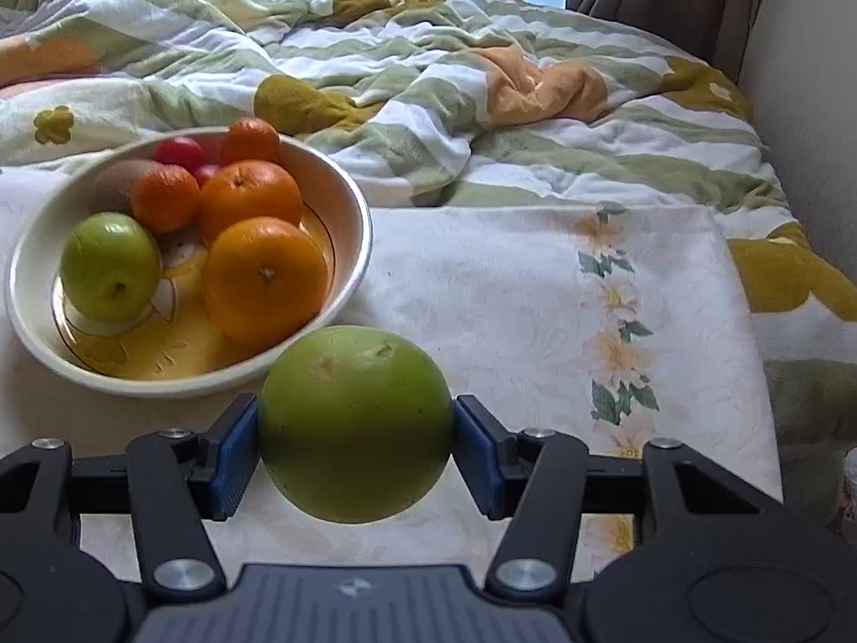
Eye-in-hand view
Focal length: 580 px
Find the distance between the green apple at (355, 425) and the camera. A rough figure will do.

4 inches.

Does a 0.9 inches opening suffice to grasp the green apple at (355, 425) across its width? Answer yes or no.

No.

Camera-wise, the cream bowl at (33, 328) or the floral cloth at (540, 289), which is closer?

The cream bowl.

